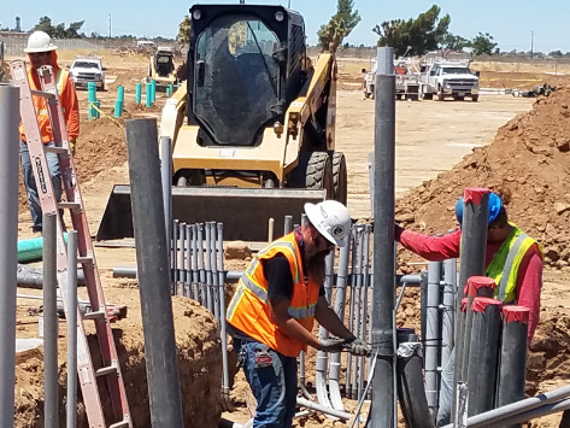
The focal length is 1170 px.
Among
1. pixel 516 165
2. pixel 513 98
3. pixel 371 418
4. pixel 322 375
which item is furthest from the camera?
pixel 513 98

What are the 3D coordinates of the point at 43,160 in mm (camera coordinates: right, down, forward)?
(-1296, -284, 6327)

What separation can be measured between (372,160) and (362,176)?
17.3 meters

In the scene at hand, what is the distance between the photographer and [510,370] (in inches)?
225

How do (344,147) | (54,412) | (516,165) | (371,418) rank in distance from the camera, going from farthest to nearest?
(344,147) → (516,165) → (371,418) → (54,412)

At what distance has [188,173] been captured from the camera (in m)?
13.3

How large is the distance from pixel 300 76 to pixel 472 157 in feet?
8.18

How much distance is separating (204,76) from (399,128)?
21.8 m

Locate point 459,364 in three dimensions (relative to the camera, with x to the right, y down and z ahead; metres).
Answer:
(0.80, 0.69, 5.35)

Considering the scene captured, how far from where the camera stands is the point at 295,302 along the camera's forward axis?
6064 mm

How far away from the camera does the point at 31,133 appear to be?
639cm

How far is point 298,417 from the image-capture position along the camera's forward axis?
8959 mm

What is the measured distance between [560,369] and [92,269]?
4368 millimetres

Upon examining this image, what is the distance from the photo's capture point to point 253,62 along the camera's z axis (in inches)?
520

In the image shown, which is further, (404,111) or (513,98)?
(513,98)

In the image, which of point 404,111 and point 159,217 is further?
point 404,111

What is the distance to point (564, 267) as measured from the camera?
1211cm

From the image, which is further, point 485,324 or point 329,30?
point 329,30

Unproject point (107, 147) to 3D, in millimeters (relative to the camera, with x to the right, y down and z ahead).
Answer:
(-3601, -1345, 23906)

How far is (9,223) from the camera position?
5061mm

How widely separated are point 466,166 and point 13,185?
10.1 metres

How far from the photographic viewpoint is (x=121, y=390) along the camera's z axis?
6.86 metres

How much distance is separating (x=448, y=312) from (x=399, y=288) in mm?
1013
